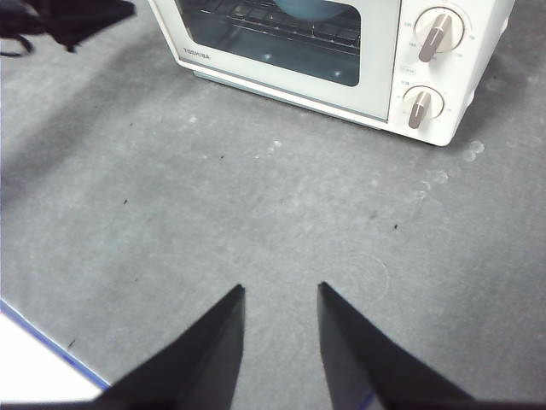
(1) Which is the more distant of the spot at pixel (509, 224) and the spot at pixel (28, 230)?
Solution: spot at pixel (28, 230)
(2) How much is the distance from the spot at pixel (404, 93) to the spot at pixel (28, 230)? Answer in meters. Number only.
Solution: 0.435
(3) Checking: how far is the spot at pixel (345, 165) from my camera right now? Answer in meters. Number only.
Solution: 0.429
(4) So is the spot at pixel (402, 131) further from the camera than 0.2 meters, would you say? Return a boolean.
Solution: true
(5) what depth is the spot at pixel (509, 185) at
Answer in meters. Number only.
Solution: 0.387
